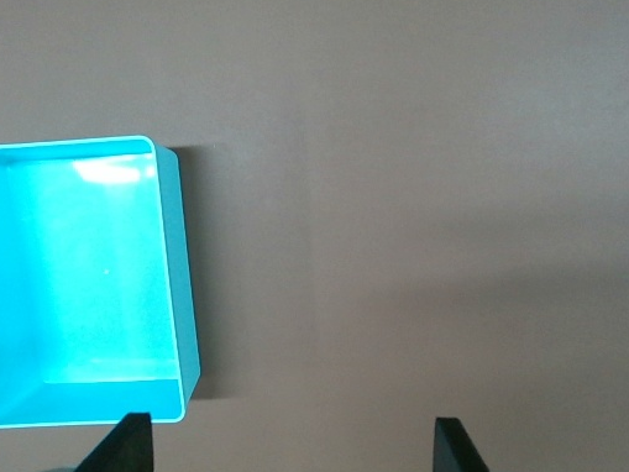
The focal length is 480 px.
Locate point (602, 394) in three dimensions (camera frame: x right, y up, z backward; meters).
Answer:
(0.384, -0.212, -0.615)

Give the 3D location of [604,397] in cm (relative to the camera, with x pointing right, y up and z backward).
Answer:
(38.8, -21.5, -61.5)

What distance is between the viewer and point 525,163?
23.03 inches

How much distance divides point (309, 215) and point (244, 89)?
17.1cm

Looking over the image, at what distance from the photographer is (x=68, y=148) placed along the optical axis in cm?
52.7

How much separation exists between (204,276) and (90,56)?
0.298 m

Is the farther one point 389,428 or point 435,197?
point 389,428

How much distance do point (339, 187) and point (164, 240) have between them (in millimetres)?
217

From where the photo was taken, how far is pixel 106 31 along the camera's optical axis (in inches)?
23.09

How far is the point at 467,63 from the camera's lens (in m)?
0.574

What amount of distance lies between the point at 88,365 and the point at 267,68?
17.80 inches

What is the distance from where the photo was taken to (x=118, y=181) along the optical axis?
60.7 centimetres

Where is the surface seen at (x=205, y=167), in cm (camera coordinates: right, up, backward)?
(-13.4, 8.4, -60.1)

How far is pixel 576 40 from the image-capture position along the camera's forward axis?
56.6cm

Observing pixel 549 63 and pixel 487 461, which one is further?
pixel 487 461

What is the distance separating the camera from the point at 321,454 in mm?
640

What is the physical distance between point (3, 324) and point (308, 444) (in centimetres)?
41.4

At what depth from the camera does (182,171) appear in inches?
23.71

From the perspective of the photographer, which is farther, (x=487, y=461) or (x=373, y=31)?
(x=487, y=461)

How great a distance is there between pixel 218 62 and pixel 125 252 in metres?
0.264

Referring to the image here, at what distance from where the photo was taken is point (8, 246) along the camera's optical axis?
60.2cm
